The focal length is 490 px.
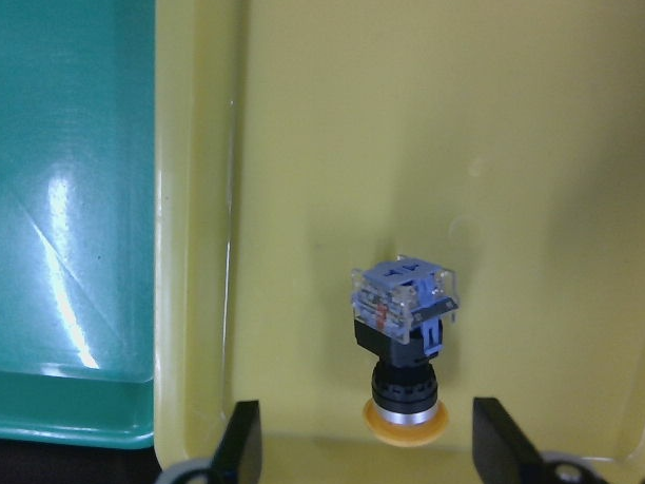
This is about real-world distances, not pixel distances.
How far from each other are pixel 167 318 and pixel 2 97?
0.396 feet

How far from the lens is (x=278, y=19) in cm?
20.3

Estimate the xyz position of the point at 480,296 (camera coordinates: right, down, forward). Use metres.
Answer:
(0.075, 0.026, 0.231)

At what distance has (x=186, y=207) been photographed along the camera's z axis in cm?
19.6

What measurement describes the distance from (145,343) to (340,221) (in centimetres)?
11.3

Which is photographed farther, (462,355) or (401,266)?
(462,355)

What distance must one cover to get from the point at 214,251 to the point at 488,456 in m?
0.14

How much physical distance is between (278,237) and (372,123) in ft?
0.22

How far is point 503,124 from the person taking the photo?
21.2 centimetres

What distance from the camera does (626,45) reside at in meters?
0.20

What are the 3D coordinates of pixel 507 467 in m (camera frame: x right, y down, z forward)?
(0.046, 0.057, 0.121)

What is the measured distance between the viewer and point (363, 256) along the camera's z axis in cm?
22.7

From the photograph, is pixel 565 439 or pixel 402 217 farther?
pixel 565 439

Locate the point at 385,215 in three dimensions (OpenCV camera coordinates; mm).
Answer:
(29, -12, 222)

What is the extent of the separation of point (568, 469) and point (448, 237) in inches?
5.12

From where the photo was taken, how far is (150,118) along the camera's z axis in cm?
21.5

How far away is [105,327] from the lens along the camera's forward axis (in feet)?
0.78

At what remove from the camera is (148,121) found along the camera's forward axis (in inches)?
8.48

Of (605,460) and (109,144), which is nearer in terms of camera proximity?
(109,144)

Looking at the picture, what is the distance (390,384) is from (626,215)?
13.5cm

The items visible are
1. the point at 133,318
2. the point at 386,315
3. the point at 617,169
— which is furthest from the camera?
the point at 133,318

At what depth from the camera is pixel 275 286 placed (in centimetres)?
23.1

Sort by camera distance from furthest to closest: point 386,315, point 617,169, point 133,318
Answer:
point 133,318
point 617,169
point 386,315
